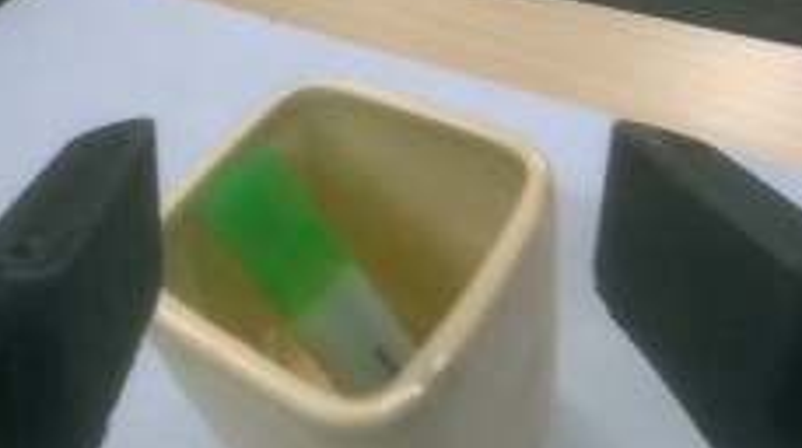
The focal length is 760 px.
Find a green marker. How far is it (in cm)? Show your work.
Location: (257, 208)
Endpoints: (270, 302), (341, 246)
Size in the image = √((341 - 270)² + (302 - 246)²) = 90 px
Physical size ≈ 2.4 cm
Distance = focal length × physical size / size in the image = 760 × 2.4 / 90 = 20.3 cm
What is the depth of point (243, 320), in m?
0.222
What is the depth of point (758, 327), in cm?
7.1
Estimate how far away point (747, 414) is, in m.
0.073
